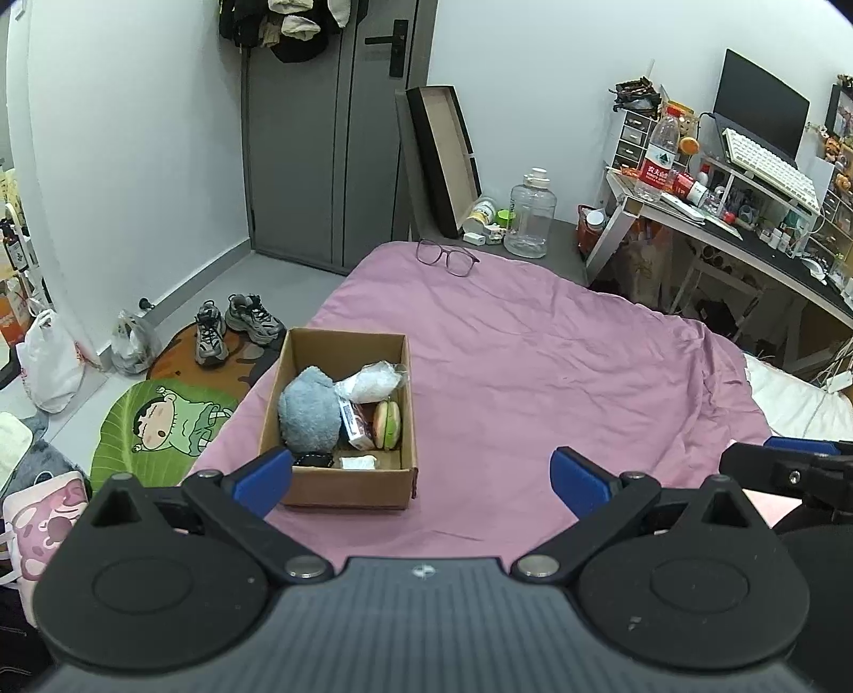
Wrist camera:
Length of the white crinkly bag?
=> about 8.2 cm
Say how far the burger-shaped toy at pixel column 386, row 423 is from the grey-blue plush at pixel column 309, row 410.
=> about 9.2 cm
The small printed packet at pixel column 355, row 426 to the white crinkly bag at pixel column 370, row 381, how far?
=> about 5.5 cm
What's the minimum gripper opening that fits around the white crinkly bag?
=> about 4.5 cm
